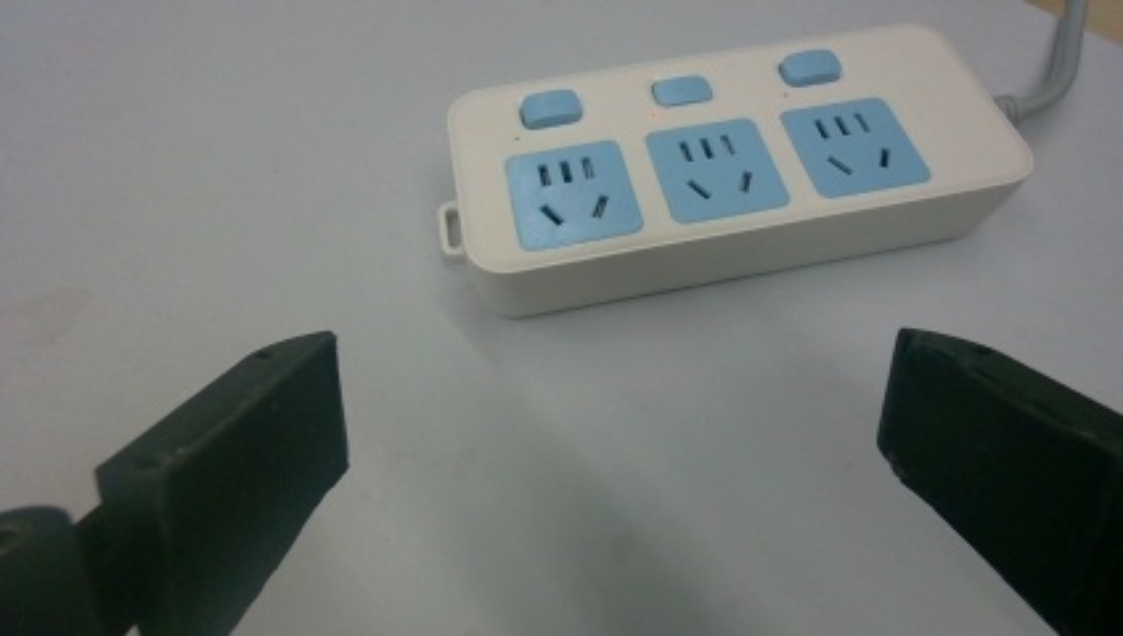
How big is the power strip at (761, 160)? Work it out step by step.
True size ≈ 17.4 cm
Endpoints: (440, 212), (1004, 121)
Size in pixels = √((1004 − 440)² + (212 − 121)²) = 571 px
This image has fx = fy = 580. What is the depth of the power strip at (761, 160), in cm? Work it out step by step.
Depth = focal length × true size ÷ size in pixels = 580 × 17.4 ÷ 571 = 17.7 cm
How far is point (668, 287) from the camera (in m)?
0.174
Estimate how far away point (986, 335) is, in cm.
16.9
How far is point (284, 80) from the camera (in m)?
0.229
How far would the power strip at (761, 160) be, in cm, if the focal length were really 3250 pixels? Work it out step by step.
Depth = focal length × true size ÷ size in pixels = 3250 × 17.4 ÷ 571 = 99.0 cm
